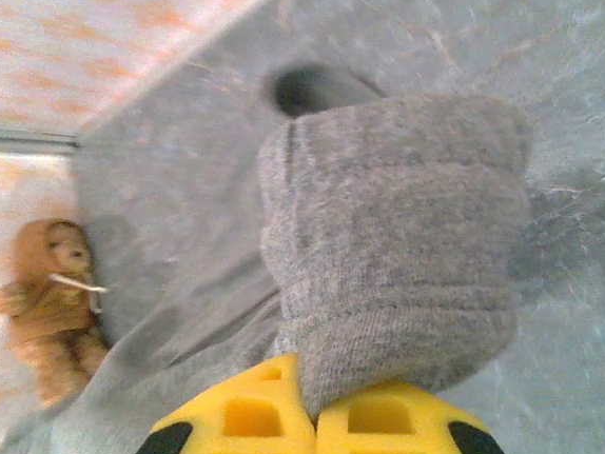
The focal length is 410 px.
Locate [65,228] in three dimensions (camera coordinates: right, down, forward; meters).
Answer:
(-0.389, 0.002, 0.688)

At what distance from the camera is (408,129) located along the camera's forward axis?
10.2 centimetres

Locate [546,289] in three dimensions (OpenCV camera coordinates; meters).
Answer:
(0.142, 0.036, 0.234)

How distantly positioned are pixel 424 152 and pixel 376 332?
46 millimetres

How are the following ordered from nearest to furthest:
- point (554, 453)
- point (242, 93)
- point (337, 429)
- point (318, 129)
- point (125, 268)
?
point (337, 429)
point (318, 129)
point (554, 453)
point (242, 93)
point (125, 268)

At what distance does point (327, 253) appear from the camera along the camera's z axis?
0.09 metres

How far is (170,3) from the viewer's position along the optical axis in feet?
1.38

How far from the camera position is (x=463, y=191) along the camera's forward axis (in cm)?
9.4

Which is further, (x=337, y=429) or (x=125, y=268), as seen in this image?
(x=125, y=268)

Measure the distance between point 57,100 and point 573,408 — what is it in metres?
0.70

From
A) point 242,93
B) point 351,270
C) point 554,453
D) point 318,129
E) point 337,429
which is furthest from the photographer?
point 242,93

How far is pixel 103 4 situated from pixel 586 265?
470mm

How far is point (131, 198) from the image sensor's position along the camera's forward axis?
0.58m

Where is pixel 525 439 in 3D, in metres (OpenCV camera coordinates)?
(0.138, 0.131, 0.249)

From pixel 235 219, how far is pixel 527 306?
0.28 metres

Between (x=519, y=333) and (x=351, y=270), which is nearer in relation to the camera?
(x=351, y=270)

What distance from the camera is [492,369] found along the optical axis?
259mm

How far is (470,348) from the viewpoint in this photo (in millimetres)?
82

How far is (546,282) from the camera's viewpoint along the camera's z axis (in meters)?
0.23

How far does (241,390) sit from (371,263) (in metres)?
0.04

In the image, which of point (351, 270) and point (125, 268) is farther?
point (125, 268)

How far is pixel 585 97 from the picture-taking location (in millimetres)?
212

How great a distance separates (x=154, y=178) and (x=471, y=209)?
0.50 metres
